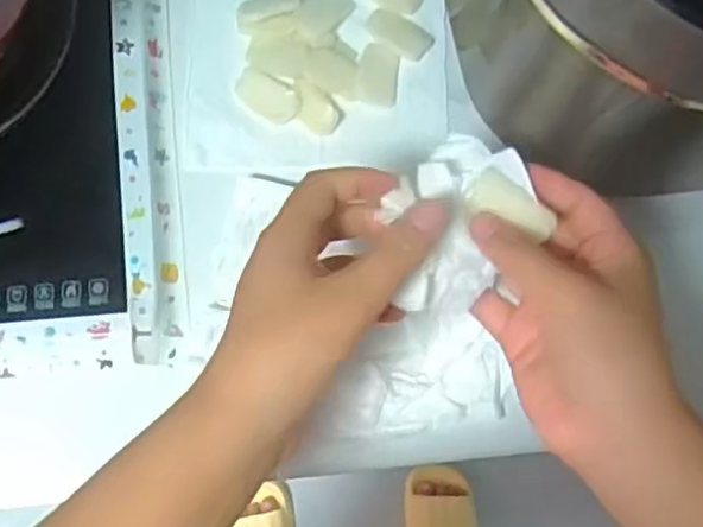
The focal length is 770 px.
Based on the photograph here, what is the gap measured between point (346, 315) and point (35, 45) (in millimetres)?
352

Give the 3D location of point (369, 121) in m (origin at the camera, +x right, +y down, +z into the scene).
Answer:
(0.012, -0.095, 0.518)

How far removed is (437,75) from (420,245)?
0.234 meters

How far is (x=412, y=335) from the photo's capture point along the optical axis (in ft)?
1.603

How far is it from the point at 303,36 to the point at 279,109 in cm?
5.5

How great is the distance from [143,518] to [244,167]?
0.279 m

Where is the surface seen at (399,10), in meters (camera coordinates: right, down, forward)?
(0.034, -0.177, 0.539)

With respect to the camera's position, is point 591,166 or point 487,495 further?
point 487,495

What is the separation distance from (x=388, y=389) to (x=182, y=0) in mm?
303

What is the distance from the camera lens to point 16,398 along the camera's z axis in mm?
478

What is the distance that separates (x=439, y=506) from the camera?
48.54 inches

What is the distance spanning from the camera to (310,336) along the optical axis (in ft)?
1.024

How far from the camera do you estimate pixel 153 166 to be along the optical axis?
501mm

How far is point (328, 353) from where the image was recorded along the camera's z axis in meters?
0.314

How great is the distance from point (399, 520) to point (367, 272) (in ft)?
3.312

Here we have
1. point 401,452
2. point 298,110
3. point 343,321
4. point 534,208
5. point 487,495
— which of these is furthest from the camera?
point 487,495

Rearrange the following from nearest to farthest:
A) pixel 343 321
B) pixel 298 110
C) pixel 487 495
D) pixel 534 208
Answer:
pixel 343 321, pixel 534 208, pixel 298 110, pixel 487 495

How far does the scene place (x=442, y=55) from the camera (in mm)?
531

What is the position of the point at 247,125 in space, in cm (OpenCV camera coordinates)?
(-6.9, -9.2, 51.3)

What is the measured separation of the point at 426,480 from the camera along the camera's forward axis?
1.251 metres

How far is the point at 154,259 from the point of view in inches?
19.06

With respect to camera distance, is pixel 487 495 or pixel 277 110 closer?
pixel 277 110

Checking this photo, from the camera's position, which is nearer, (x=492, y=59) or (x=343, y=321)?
(x=343, y=321)
